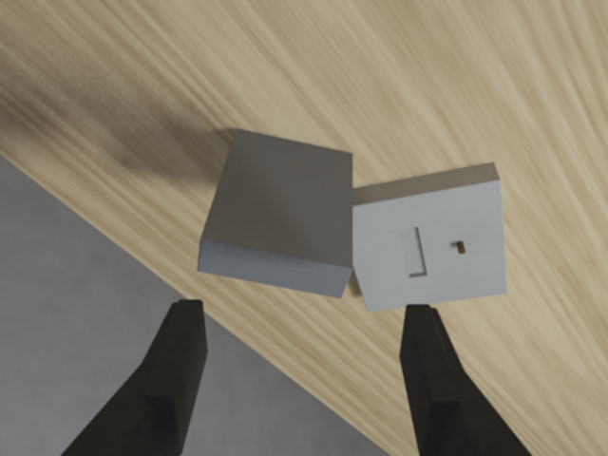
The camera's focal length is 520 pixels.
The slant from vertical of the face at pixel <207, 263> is 90°.
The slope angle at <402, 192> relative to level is 89°.
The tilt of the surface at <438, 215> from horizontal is 0°.
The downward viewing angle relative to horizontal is 49°.
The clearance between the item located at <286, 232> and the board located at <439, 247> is 6 mm.
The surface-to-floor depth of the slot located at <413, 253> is 3 mm.
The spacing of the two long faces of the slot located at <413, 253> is 11 mm.
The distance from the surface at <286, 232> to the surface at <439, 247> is 113 mm.
